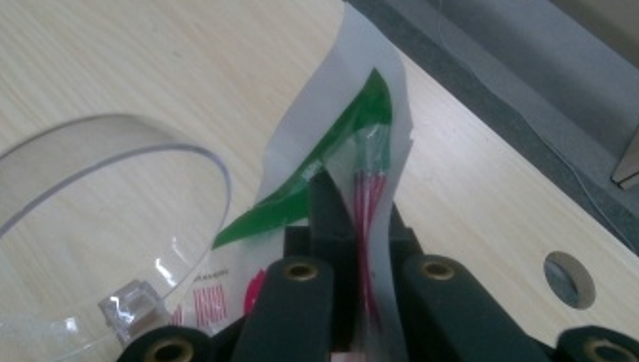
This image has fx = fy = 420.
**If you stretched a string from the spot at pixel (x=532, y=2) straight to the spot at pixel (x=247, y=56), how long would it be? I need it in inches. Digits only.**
82.3

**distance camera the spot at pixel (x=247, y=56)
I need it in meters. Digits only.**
0.365

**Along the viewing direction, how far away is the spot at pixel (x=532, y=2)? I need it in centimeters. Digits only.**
199.6

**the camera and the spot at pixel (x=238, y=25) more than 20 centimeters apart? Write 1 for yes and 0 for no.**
1

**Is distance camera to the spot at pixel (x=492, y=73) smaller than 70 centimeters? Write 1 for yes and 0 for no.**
0

